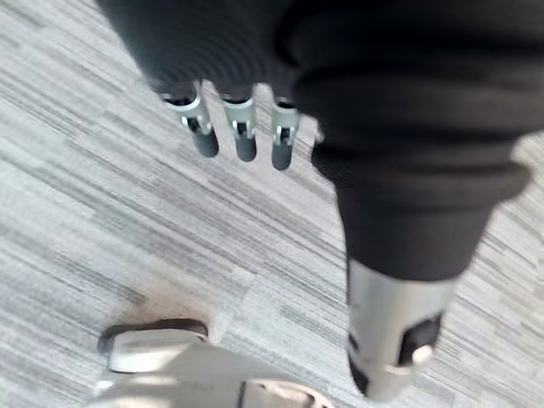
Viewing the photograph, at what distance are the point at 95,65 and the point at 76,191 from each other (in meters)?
0.295

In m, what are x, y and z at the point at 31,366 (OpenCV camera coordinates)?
(-0.428, 0.269, 0.439)

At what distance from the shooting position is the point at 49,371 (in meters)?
0.444

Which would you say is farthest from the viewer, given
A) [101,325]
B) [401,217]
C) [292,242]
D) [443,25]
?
[292,242]

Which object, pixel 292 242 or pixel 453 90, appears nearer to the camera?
pixel 453 90

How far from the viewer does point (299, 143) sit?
68.2 cm

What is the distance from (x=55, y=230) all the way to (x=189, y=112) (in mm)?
508

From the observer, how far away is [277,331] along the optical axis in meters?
0.567

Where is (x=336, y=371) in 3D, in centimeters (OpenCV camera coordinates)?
(13.0, 36.2, 58.6)

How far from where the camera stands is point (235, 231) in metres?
0.586

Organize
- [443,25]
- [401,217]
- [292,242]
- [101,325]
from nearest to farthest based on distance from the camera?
[443,25], [401,217], [101,325], [292,242]

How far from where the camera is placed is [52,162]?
51.1 centimetres

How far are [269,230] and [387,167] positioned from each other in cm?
54.3

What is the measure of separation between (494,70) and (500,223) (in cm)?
104.3

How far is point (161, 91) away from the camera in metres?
0.095

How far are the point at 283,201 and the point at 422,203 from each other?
0.562 metres

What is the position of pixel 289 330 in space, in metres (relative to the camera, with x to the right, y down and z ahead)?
(0.024, 0.265, 0.575)

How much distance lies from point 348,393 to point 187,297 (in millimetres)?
423

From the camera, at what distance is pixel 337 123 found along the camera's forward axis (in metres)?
0.074

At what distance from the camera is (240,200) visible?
603 millimetres

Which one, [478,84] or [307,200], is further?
[307,200]

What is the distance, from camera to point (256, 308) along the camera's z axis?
0.564 m

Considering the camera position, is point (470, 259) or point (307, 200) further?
point (307, 200)
